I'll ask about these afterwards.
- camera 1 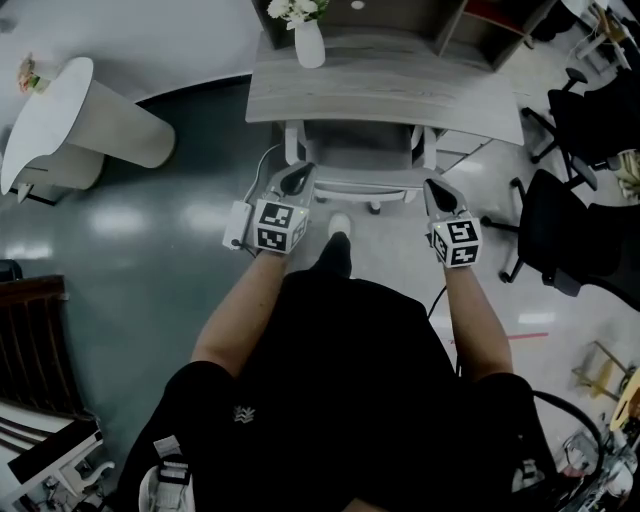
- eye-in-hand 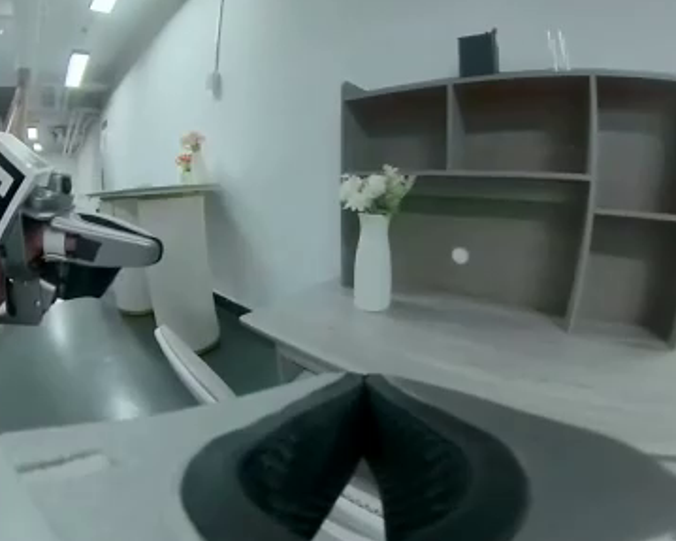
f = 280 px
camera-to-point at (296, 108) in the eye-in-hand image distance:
102.4 cm.
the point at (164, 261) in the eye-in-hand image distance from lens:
113.5 cm.
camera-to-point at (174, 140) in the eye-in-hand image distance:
175.9 cm.
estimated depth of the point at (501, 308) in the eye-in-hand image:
67.2 cm.
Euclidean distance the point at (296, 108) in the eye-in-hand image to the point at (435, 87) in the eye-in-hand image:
64.1 cm.
